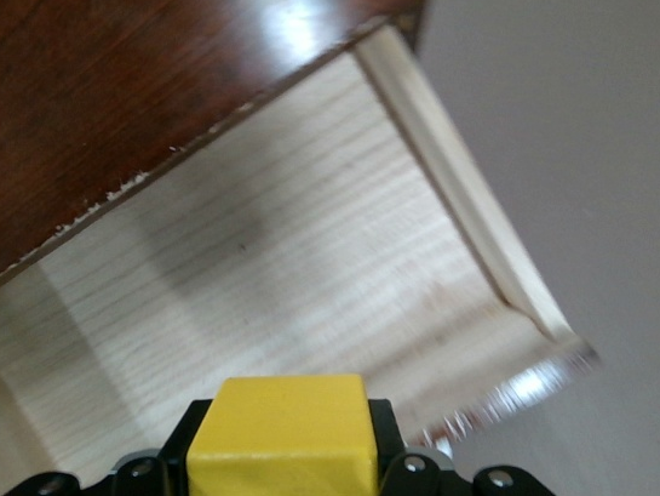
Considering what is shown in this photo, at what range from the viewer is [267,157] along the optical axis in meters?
0.28

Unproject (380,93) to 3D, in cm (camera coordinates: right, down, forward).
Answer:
(3.0, -8.9, 27.3)

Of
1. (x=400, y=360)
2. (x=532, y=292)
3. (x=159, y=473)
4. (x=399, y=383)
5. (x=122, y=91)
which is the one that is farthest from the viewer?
(x=400, y=360)

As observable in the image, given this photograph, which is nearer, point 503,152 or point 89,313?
point 89,313

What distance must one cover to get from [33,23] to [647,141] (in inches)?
16.57

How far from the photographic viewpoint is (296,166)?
10.98 inches

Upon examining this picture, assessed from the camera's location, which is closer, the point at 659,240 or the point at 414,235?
the point at 414,235

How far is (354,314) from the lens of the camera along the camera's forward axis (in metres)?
0.28

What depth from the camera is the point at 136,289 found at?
0.948ft

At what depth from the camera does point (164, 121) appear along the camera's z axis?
0.628 feet

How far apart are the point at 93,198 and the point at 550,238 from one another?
0.34 m

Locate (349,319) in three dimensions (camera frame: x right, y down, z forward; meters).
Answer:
(0.012, 0.043, 0.284)

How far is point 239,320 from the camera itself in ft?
0.94

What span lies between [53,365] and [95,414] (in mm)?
41

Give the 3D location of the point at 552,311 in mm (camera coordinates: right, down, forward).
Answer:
(107, 30, 227)

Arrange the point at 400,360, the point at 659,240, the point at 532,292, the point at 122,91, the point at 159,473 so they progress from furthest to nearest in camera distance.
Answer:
the point at 659,240 > the point at 400,360 > the point at 532,292 > the point at 122,91 > the point at 159,473

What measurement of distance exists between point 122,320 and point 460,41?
13.29 inches

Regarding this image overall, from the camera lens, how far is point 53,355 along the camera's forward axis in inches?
11.62

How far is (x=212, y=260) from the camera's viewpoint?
0.28m

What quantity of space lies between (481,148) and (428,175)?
13.9 centimetres

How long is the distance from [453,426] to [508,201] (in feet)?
0.76

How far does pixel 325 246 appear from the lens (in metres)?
0.28

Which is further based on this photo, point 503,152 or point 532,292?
point 503,152
